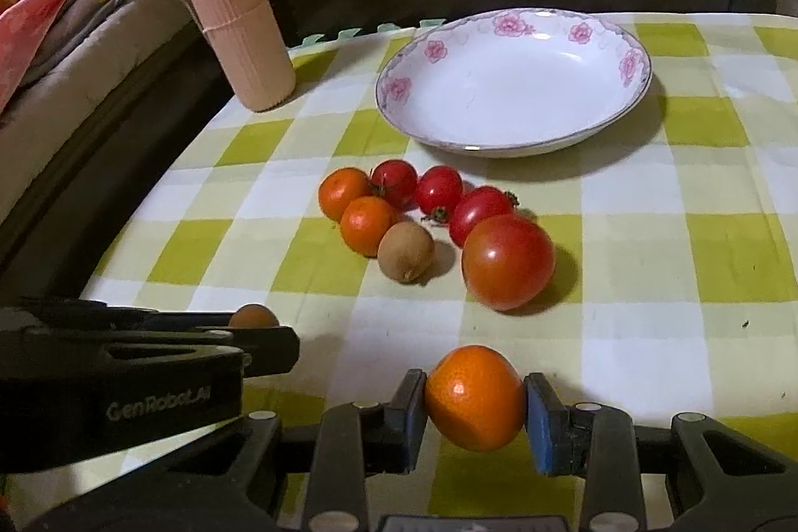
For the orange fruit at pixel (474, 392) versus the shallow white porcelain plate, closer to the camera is the orange fruit.
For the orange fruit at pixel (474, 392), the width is 0.03m.
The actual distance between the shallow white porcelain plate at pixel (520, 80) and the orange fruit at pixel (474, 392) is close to 0.26m.
